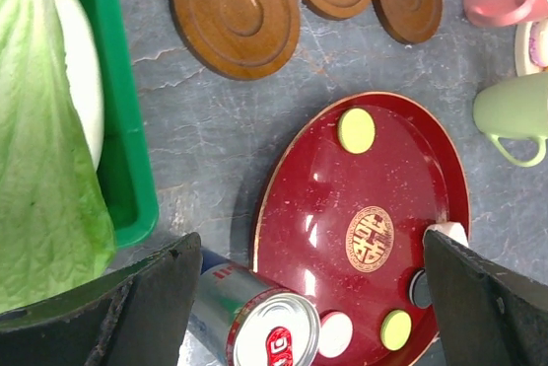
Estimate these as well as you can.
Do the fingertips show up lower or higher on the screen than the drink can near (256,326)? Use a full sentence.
In the image, the fingertips appear higher than the drink can near (256,326).
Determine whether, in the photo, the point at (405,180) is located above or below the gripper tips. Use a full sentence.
In the photo, the point at (405,180) is above the gripper tips.
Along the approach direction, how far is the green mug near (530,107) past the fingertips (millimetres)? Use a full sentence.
Along the tool axis, the green mug near (530,107) sits beyond the tool tip by 284 millimetres.
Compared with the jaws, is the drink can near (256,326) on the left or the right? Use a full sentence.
Measured against the claw, the drink can near (256,326) lies left.
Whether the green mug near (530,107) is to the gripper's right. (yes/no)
Yes.
